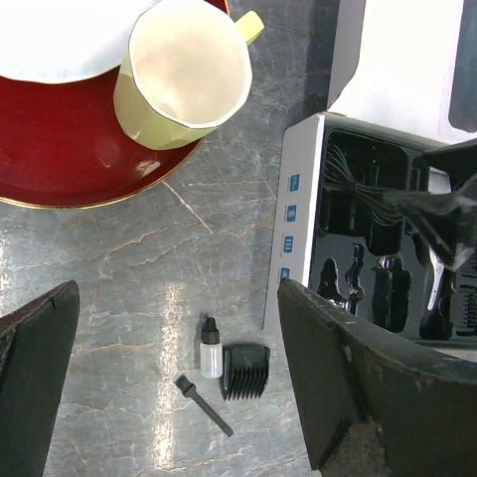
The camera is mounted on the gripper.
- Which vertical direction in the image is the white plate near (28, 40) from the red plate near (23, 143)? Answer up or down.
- up
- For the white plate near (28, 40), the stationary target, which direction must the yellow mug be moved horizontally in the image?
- left
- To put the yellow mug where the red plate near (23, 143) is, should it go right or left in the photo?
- left
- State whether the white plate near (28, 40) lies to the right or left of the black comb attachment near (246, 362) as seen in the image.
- left
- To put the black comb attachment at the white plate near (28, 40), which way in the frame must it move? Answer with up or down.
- up
